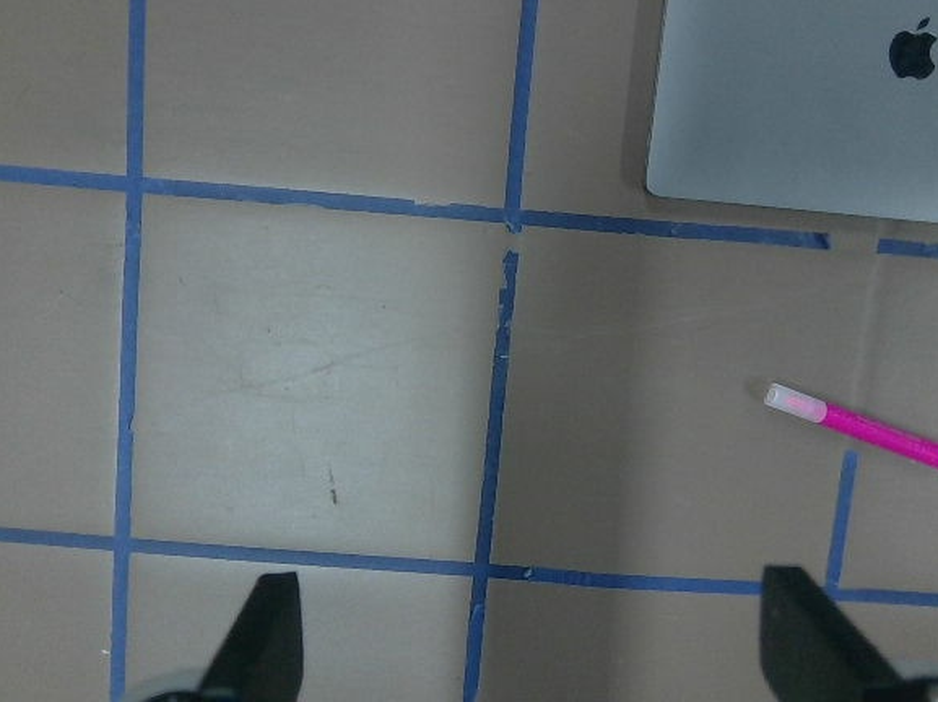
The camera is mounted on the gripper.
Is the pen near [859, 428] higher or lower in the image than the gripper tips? higher
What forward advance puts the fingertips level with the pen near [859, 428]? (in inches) 12.9 in
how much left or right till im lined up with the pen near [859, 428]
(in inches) 9.6 in right
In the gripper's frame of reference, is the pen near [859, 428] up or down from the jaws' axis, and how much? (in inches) 2.0 in down
